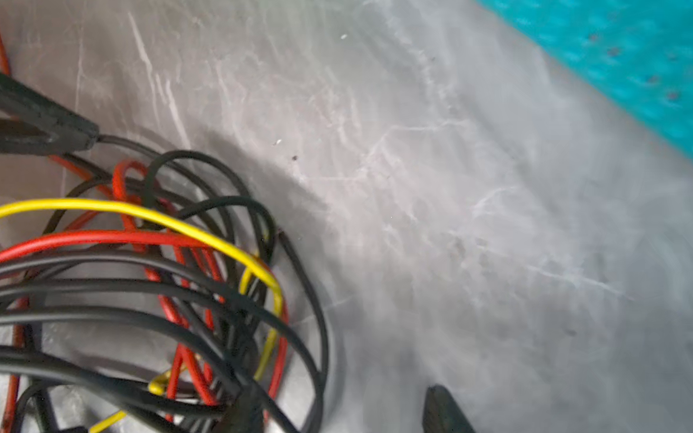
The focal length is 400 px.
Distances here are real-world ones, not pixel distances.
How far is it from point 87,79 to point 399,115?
0.476ft

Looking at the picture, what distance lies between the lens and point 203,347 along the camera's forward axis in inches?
4.82

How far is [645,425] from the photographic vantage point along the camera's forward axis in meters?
0.140

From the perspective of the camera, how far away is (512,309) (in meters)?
0.149

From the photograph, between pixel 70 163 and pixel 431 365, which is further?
pixel 70 163

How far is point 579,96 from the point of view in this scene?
157mm

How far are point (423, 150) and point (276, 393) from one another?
0.342ft

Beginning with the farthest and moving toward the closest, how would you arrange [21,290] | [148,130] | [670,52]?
[148,130] > [21,290] > [670,52]

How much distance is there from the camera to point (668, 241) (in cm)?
14.7

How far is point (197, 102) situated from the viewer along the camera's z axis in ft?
0.572

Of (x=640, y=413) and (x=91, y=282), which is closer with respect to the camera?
(x=91, y=282)

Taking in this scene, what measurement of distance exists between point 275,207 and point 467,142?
8.3cm

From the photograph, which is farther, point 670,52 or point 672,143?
point 672,143

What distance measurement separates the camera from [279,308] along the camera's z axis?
146mm

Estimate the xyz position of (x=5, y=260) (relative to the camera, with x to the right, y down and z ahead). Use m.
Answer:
(-0.102, 0.012, 0.120)

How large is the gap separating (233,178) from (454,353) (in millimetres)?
107

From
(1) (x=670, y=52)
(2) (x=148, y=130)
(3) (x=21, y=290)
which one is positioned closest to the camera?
(1) (x=670, y=52)

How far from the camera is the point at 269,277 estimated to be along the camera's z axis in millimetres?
134

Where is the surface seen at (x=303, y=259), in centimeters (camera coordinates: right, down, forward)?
(-1.7, 1.5, 16.0)

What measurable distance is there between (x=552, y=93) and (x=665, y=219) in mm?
61

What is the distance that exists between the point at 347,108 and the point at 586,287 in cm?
11.3

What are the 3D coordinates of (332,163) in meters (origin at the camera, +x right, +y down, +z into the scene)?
(-0.006, -0.021, 0.164)

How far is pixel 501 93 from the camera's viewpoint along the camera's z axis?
0.527 ft
